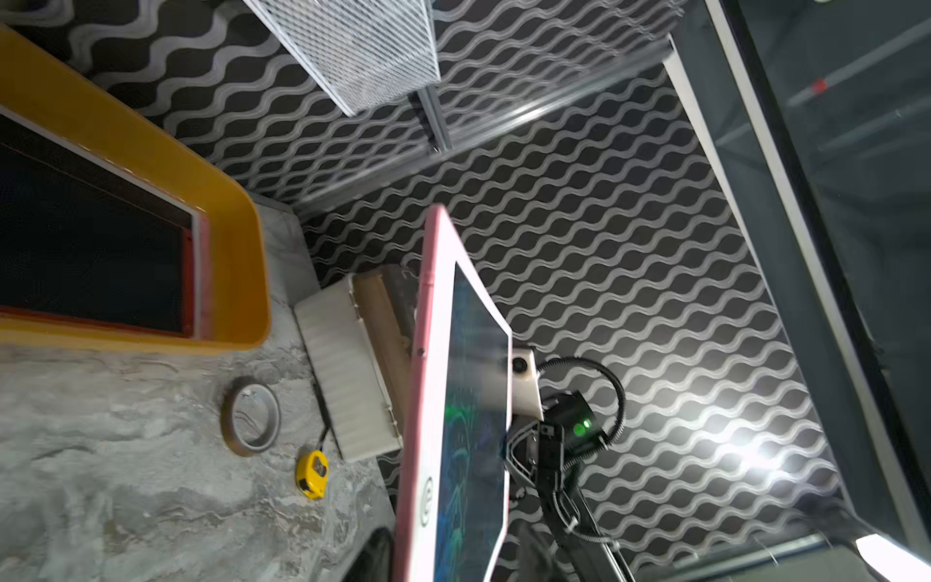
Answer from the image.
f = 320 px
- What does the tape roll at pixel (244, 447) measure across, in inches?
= 3.3
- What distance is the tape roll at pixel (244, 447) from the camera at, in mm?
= 416
